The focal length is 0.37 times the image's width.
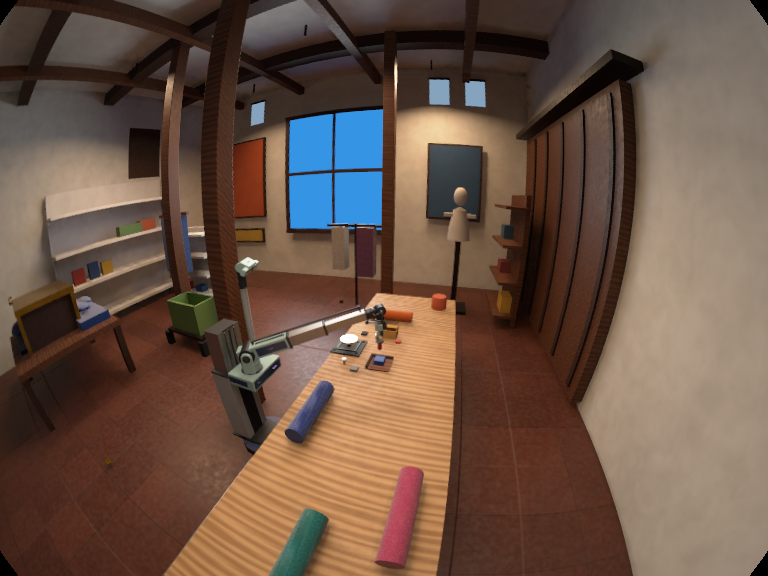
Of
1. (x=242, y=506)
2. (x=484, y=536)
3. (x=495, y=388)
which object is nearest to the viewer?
(x=242, y=506)

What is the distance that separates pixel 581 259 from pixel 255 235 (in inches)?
292.77

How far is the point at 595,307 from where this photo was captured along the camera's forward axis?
2.22 metres

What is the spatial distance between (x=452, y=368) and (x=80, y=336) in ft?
14.05

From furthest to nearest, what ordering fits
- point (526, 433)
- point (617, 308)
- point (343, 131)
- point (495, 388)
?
1. point (343, 131)
2. point (495, 388)
3. point (526, 433)
4. point (617, 308)

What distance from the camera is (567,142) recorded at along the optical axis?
9.136 ft

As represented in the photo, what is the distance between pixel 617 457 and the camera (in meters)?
1.47

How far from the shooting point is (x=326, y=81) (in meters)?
5.53

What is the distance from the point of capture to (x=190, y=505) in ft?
4.37

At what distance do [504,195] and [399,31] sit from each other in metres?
4.02

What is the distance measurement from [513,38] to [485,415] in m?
5.62

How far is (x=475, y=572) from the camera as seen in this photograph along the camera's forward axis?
1.05m

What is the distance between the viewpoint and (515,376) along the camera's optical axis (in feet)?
10.31

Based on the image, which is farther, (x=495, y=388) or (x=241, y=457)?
(x=495, y=388)

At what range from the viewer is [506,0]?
7.059 feet

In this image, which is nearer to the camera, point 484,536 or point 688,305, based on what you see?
point 688,305

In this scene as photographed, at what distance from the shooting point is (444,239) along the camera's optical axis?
6.20 metres

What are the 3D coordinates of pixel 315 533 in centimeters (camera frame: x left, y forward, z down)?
(27.4, 79.5, 98.2)

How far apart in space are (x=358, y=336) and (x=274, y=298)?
359.1cm

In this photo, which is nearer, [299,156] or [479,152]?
[479,152]

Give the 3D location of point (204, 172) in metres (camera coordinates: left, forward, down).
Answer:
(1.439, 1.797, -0.926)

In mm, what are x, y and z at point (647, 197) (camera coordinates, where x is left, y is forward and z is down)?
(-2178, 1502, -748)

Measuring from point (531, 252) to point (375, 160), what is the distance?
12.464ft
